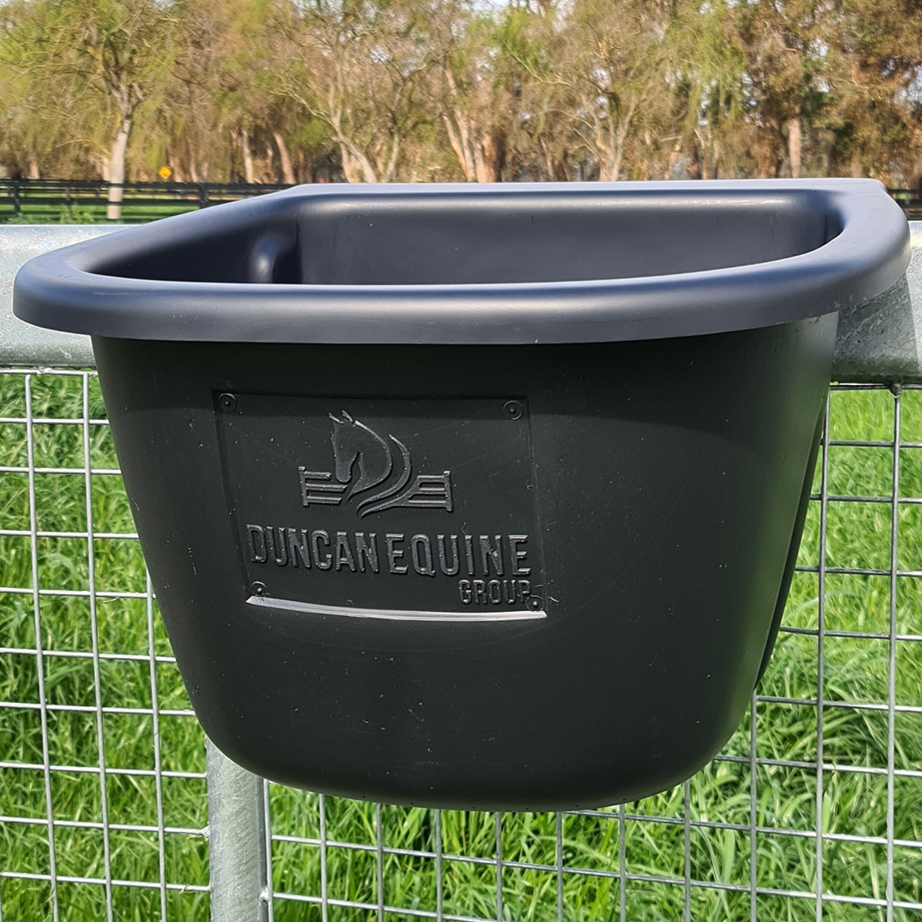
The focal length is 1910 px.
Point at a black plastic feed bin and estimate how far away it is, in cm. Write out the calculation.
Position in the image: (473, 464)
Opposite edges: (131, 502), (815, 425)
Apparent span = sqrt((815 - 131)^2 + (502 - 425)^2) = 688 px
True span: about 32.5 cm
Depth = focal length * true span / apparent span = 1910 * 32.5 / 688 = 90.2 cm
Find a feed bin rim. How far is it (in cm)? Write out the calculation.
Position in the image: (472, 308)
Opposite edges: (14, 295), (904, 257)
Apparent span = sqrt((904 - 14)^2 + (295 - 257)^2) = 891 px
True span: about 39.3 cm
Depth = focal length * true span / apparent span = 1910 * 39.3 / 891 = 84.2 cm
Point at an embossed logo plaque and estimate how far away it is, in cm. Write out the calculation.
Position in the image: (383, 504)
Opposite edges: (223, 474), (538, 535)
Apparent span = sqrt((538 - 223)^2 + (535 - 474)^2) = 321 px
True span: about 14.8 cm
Depth = focal length * true span / apparent span = 1910 * 14.8 / 321 = 88.1 cm
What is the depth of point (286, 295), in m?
0.83
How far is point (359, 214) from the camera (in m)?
1.17
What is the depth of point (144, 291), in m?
0.85
